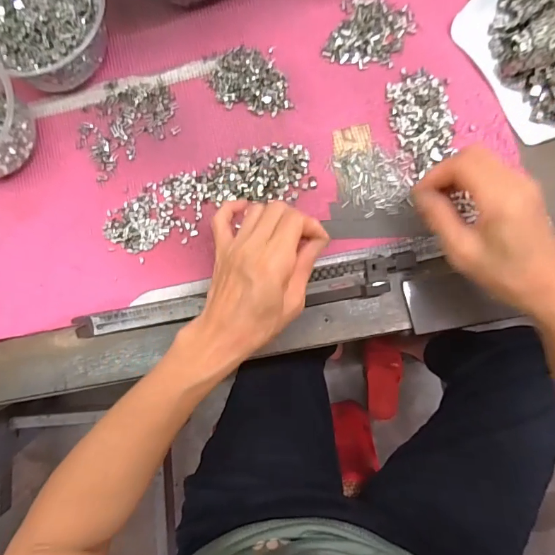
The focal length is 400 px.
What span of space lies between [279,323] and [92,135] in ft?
0.909

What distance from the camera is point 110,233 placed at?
381mm

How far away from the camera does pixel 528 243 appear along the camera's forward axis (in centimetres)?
27.8

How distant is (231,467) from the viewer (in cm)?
53.6

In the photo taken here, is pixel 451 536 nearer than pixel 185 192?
No

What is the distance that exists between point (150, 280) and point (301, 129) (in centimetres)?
20.5

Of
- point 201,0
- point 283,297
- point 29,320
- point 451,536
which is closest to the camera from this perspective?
point 283,297

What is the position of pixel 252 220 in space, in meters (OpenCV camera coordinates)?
(-0.020, -0.044, 0.318)

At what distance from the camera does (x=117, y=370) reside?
372 mm

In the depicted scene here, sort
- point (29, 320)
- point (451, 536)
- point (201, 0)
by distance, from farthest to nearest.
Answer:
1. point (451, 536)
2. point (201, 0)
3. point (29, 320)

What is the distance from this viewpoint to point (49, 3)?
366 millimetres

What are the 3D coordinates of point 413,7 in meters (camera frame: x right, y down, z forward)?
(0.131, -0.263, 0.411)

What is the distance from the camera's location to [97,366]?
1.219 feet

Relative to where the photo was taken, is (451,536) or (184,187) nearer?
(184,187)

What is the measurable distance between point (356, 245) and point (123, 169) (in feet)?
0.786

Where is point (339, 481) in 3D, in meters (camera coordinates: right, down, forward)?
(0.087, 0.292, 0.568)

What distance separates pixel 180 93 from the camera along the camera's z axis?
1.337ft

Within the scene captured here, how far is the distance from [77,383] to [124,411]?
0.329ft

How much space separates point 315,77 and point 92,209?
0.253 m

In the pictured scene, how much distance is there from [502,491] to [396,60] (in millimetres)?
499

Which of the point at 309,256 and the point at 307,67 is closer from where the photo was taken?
the point at 309,256

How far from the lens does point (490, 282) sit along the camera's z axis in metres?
0.292

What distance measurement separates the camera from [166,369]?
299 mm
